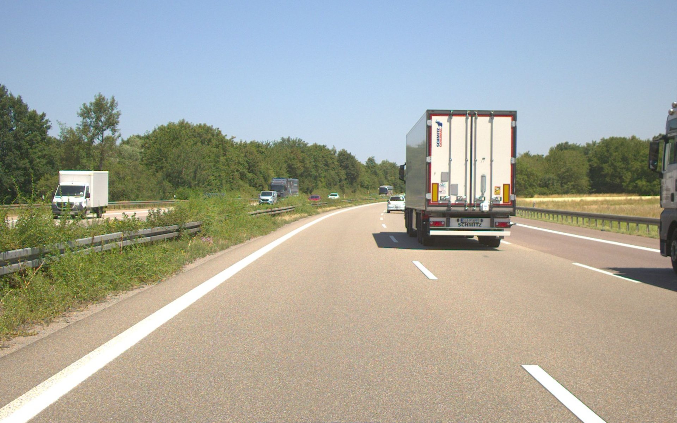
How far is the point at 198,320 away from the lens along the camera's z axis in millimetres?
14404

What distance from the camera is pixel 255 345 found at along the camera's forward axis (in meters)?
12.2

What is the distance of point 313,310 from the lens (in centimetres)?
1591

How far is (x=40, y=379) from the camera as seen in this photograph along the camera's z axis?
32.5 ft

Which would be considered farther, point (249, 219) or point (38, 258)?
point (249, 219)

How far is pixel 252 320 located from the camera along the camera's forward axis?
14.6 meters

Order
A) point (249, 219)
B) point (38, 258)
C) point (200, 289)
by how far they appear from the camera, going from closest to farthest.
point (38, 258) < point (200, 289) < point (249, 219)

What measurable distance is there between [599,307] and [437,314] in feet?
9.30

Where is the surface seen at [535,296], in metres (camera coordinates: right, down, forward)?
(3.02, 1.36, 18.38)

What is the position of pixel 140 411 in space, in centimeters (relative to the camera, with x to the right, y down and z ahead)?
(-138, 142, 848)

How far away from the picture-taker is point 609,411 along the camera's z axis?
8.55 meters

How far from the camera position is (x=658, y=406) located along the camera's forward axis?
8.87 meters

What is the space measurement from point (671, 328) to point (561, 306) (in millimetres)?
2584

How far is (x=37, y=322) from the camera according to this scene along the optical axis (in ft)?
45.3

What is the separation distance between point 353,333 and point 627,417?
16.8ft

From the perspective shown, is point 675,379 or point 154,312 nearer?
point 675,379

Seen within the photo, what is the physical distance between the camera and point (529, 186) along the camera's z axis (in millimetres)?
33321

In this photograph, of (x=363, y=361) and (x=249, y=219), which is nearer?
(x=363, y=361)

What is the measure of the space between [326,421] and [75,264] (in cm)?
1045

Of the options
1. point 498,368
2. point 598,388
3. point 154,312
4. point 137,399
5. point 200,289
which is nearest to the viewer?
point 137,399

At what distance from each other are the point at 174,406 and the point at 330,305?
7.90 metres

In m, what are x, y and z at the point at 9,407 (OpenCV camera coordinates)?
(-2.30, 1.40, 8.50)

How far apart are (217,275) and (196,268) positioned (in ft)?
8.91
